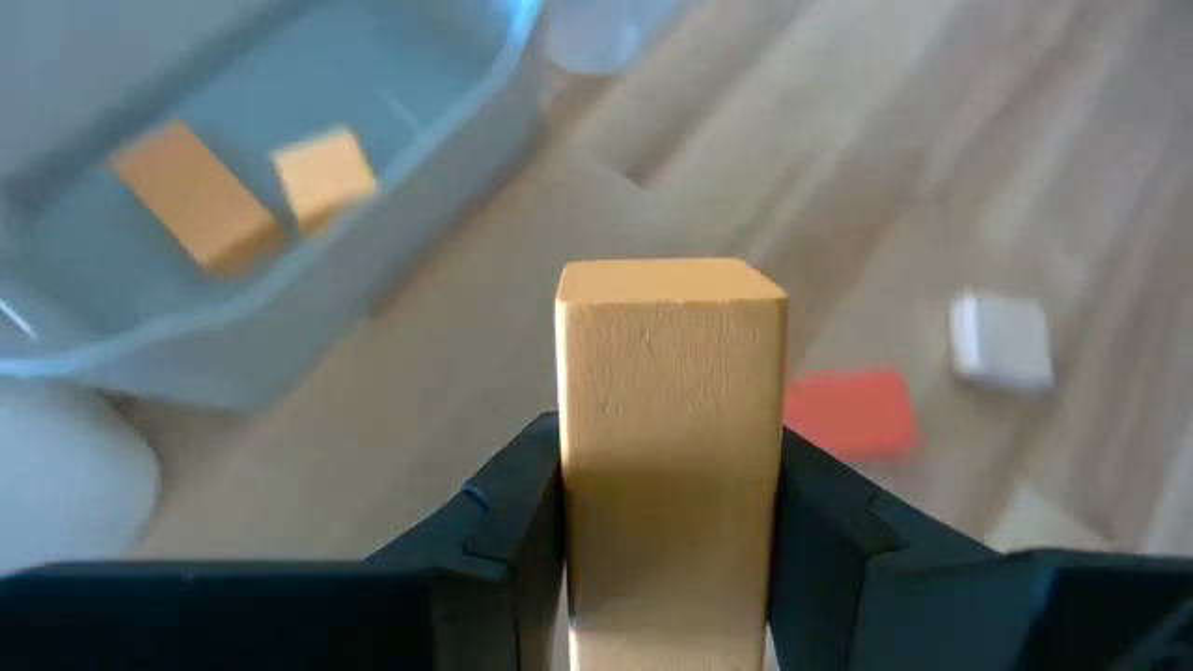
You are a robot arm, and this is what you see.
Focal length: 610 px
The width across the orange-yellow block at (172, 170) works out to 2.9 centimeters.
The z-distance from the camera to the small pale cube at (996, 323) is 22.3 centimeters.
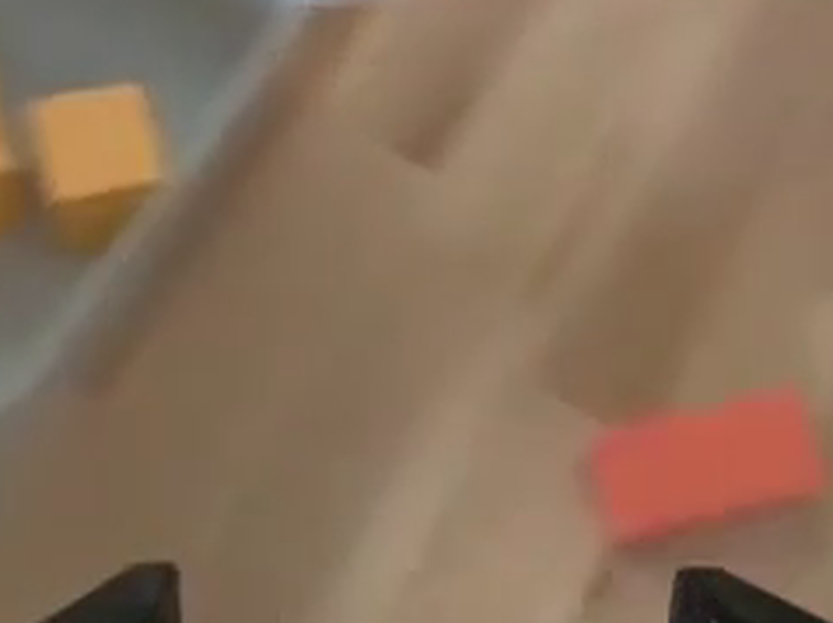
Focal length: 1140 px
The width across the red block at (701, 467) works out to 3.0 centimeters.
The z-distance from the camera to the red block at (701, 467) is 30.0 centimeters.
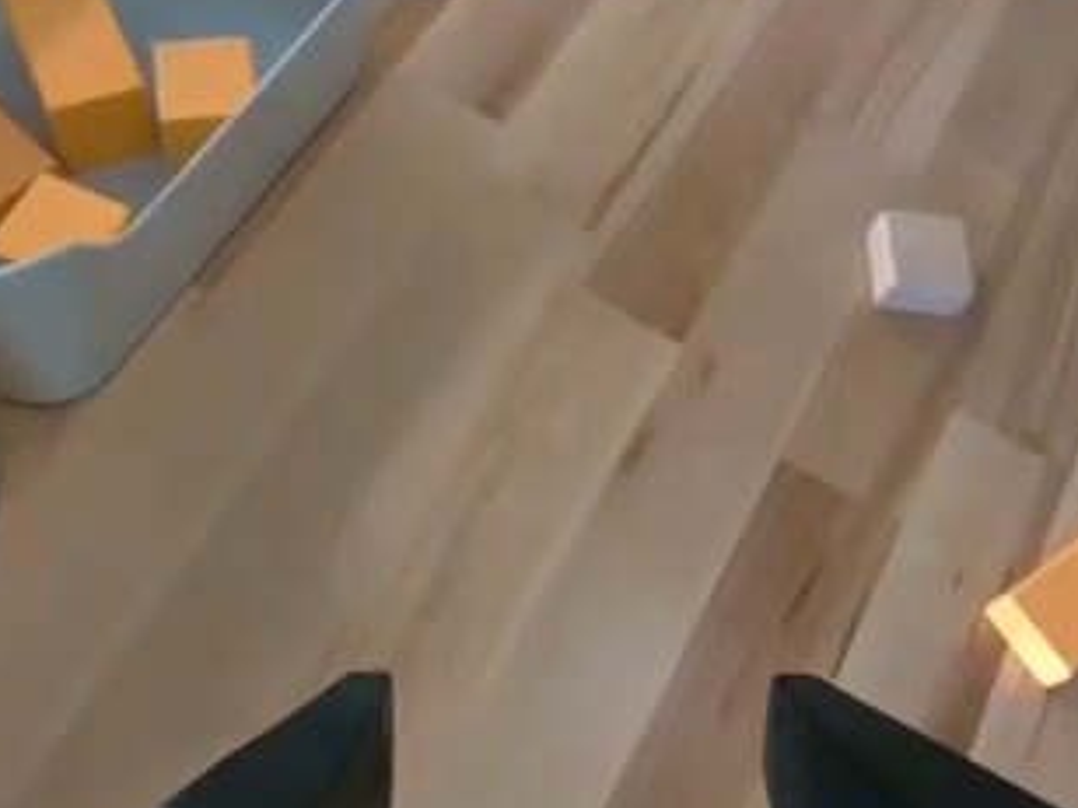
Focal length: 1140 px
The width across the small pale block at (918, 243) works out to 3.4 centimeters.
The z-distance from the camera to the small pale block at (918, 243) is 37.7 centimeters.
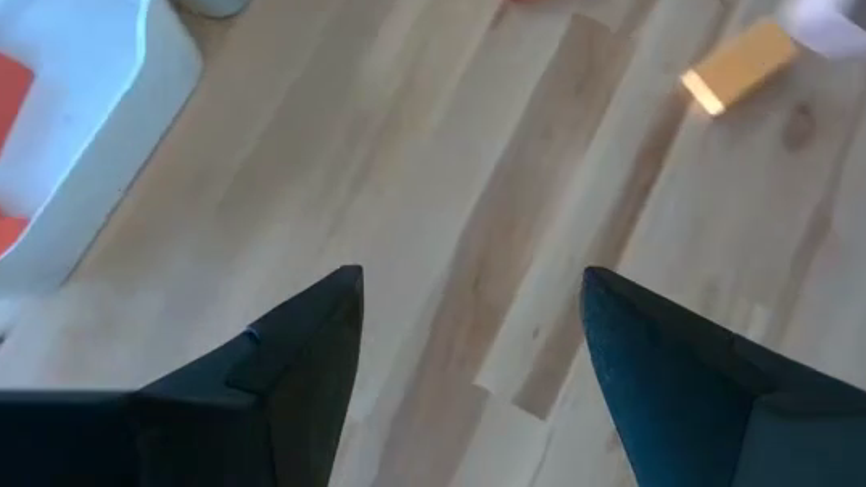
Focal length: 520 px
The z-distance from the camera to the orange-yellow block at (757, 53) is 30.1 centimeters.
